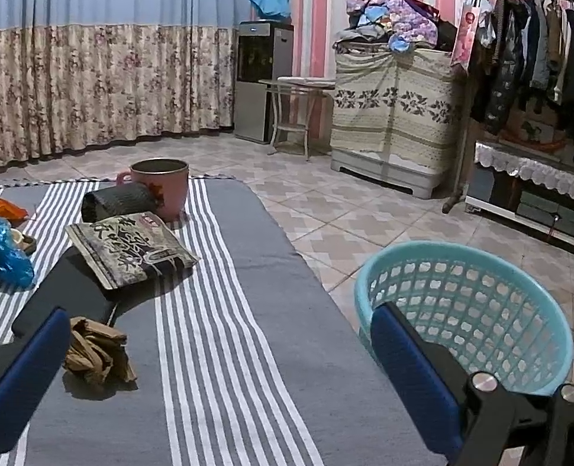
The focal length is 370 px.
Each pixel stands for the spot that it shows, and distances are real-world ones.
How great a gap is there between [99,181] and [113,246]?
28.9cm

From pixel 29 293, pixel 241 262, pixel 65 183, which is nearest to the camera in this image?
pixel 29 293

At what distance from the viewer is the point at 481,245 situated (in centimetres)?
161.0

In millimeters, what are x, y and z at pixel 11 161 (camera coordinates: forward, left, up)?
(1974, 1898, 468)

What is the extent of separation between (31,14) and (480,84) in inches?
112.23

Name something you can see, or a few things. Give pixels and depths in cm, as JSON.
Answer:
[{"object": "crumpled brown wrapper", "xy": [97, 352], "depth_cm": 20.8}, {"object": "teal basket", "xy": [464, 319], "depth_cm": 44.2}]

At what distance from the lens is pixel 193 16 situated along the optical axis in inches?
99.08

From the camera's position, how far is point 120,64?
228.0 cm

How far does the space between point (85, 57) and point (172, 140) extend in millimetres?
1006

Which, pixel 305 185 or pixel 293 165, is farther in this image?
pixel 293 165

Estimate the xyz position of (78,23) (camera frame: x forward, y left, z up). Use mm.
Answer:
(1890, 1375, 1430)

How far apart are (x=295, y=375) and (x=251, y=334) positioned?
0.055 metres

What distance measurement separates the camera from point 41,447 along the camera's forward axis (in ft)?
0.508

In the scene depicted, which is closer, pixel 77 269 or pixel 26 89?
pixel 77 269

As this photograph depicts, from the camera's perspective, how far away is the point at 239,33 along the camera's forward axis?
2735 mm

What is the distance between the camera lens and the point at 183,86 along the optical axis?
2745 millimetres

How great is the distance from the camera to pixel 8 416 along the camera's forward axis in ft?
0.186

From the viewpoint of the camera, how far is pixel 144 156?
93.60 inches
